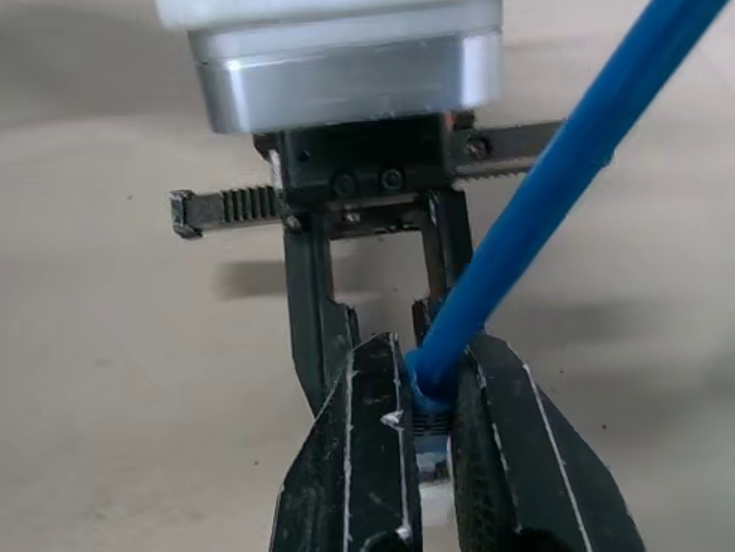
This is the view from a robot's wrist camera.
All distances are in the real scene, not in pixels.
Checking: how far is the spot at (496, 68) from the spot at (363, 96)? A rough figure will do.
About 0.02 metres.
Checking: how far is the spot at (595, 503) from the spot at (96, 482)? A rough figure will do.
About 0.12 metres.
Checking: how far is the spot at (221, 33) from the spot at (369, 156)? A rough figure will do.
About 0.05 metres.
